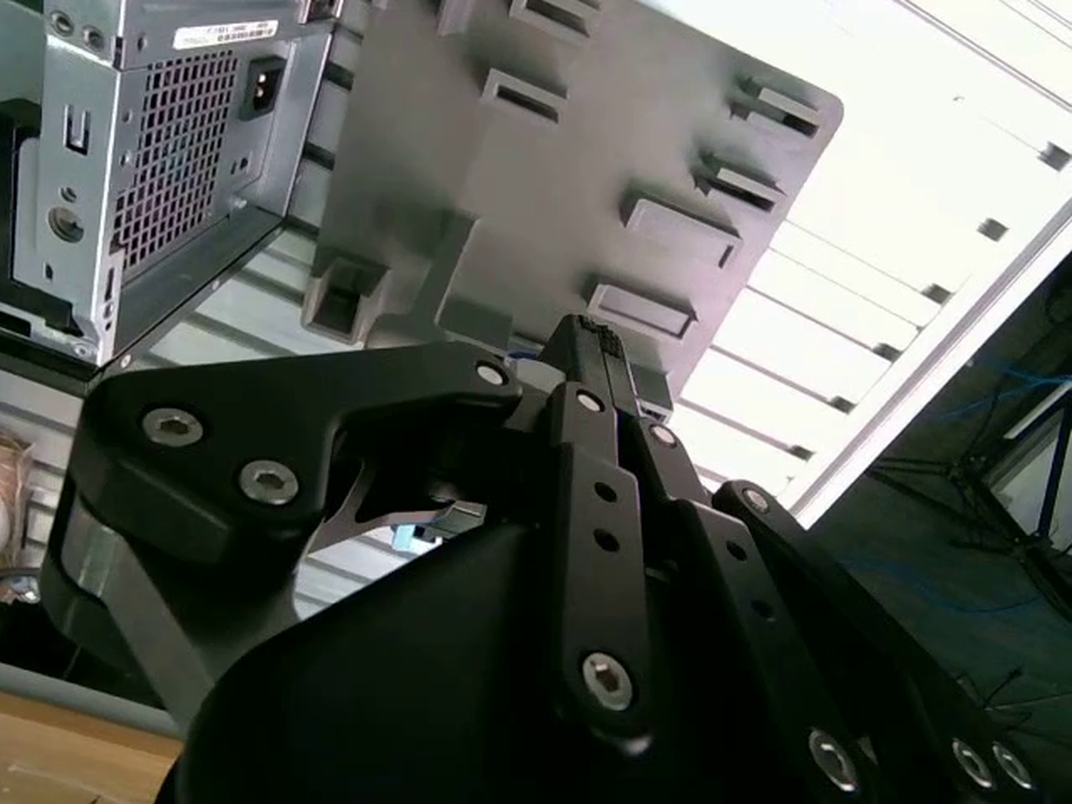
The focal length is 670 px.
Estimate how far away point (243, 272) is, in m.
0.364
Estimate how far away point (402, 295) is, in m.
0.360
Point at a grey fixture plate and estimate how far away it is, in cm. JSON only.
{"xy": [639, 99], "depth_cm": 30.4}
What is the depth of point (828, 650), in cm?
9.9
